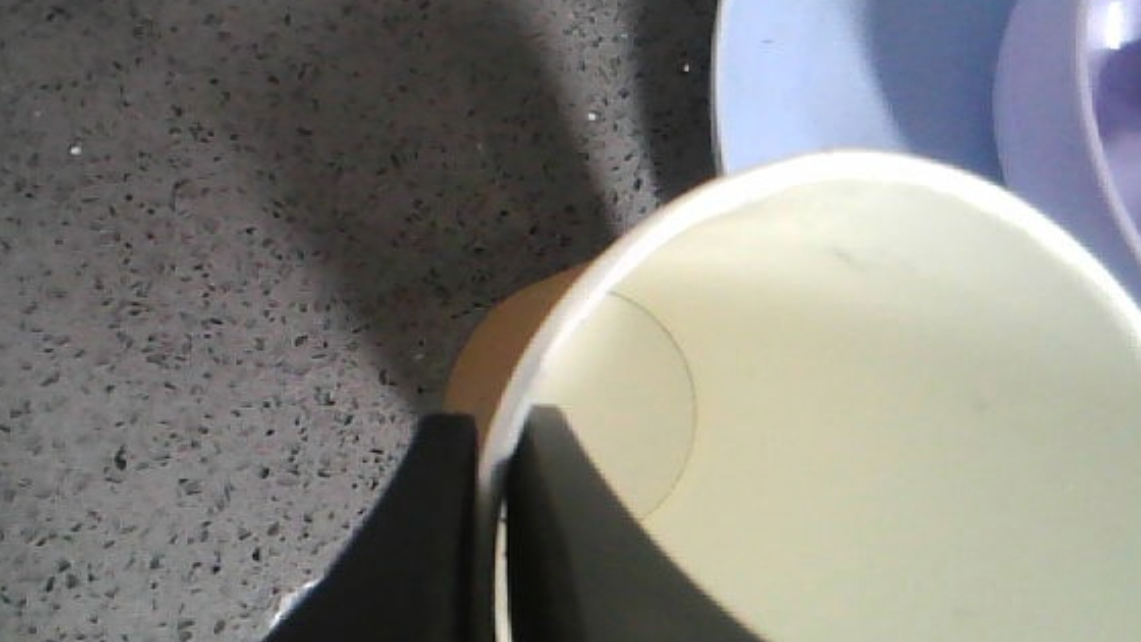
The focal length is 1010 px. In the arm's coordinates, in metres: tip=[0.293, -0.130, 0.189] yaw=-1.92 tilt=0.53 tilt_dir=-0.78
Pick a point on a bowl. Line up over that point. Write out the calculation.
Bowl: pixel (1074, 102)
Spot straight below the gripper: (361, 400)
Error right in the picture ≈ 0.139 m
Error up in the picture ≈ 0.066 m
Picture right, in the arm's axes = (cos(yaw), sin(yaw)) = (cos(-1.92), sin(-1.92)) = (-0.342, -0.940)
Picture up, in the arm's axes = (-sin(yaw), cos(yaw)) = (0.940, -0.342)
Move = error right × picture right + error up × picture up = 0.139 × (-0.342, -0.940) + 0.066 × (0.940, -0.342) = (0.015, -0.153) m
New position = tip + move = (0.293, -0.130) + (0.015, -0.153) = (0.308, -0.283) m
Length of the move = √(0.015² + (-0.153)²) = 0.154 m
Already lined up (within 0.02 m)? 0.154 ≥ 0.02, so no
